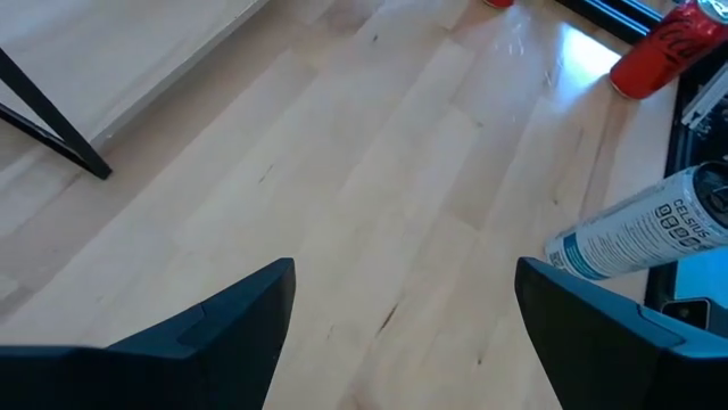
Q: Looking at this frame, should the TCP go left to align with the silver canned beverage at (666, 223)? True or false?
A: False
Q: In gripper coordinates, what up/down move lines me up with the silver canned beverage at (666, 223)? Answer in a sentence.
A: The up/down offset of the silver canned beverage at (666, 223) from the tool axis, in the end effector's frame, is 4.2 cm down.
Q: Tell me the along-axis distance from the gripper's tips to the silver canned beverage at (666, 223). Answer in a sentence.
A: To be level with the silver canned beverage at (666, 223), the gripper must still advance 14.1 cm.
